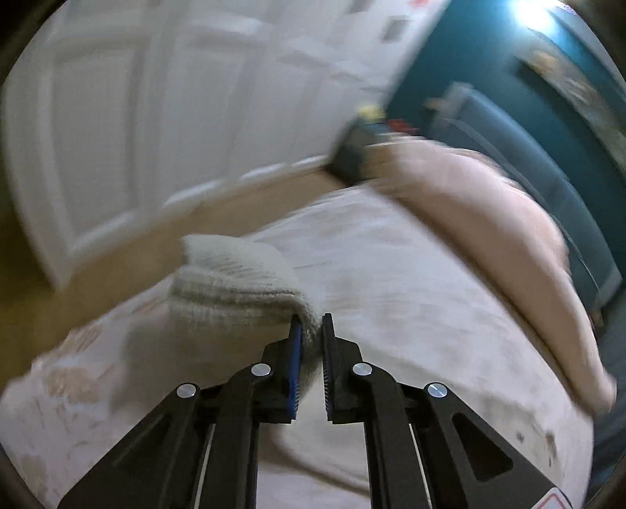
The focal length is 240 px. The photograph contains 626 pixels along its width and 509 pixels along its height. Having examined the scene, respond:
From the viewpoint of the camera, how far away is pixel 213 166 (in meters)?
0.823

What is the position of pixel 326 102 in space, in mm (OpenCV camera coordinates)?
(61, -788, 1006)

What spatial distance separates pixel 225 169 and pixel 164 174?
0.281 meters

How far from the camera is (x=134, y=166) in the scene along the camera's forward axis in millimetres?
545

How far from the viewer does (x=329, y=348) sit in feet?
0.310

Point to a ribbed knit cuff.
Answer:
(234, 285)

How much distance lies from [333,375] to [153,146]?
0.793 meters

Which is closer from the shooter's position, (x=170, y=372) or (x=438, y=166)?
(x=170, y=372)

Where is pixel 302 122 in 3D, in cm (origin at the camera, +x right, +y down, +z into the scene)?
(-5.5, -66.3, 101.2)

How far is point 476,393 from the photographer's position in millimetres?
276

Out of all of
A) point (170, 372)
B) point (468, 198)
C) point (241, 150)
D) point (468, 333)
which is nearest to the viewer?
point (170, 372)

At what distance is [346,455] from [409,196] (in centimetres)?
52.2

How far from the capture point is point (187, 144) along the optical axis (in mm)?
657

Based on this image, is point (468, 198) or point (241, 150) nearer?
point (468, 198)

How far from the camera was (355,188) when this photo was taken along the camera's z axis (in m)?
0.547

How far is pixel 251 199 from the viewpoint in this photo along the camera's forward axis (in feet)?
3.678

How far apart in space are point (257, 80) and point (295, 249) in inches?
28.21

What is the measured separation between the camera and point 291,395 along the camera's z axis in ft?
0.231
